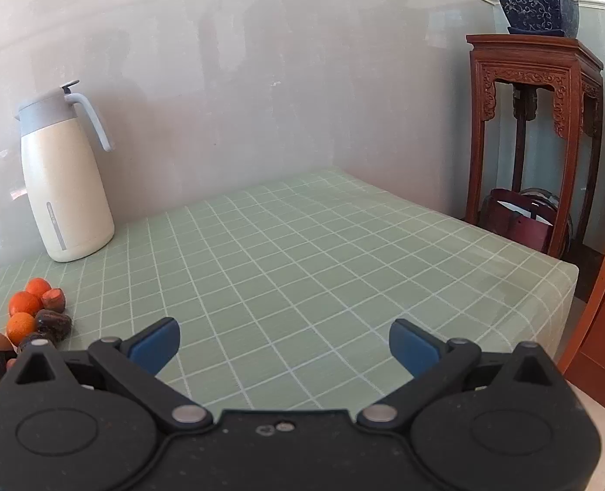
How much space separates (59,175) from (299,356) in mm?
401

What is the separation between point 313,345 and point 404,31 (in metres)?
0.780

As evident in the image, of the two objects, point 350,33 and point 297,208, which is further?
point 350,33

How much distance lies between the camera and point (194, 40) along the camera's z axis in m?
0.469

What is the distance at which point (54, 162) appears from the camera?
1.121 feet

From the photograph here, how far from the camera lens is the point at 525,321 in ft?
0.699

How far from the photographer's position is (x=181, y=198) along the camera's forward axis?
0.567 m

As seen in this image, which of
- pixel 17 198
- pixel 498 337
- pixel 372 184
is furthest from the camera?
pixel 372 184

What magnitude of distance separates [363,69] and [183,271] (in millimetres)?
585

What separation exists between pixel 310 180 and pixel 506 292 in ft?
1.415

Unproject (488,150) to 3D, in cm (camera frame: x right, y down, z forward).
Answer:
(64.7, -32.5, 95.3)

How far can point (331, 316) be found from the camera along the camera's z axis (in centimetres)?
26.3

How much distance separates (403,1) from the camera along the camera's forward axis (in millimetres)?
620

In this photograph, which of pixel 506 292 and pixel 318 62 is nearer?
pixel 506 292

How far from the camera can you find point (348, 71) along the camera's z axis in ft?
2.065

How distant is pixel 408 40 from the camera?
2.186 ft

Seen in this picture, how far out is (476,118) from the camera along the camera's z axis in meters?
0.679

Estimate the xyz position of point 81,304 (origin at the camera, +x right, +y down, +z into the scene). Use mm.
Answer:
(-250, 68, 301)

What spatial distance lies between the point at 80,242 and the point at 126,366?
1.417ft

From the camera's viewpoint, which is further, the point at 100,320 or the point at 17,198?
the point at 17,198

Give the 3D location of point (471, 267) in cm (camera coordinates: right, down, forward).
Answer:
(17.2, 2.2, 29.6)

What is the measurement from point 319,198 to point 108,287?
341 mm

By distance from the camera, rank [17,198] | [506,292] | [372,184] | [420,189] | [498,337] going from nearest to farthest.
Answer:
1. [498,337]
2. [506,292]
3. [17,198]
4. [372,184]
5. [420,189]
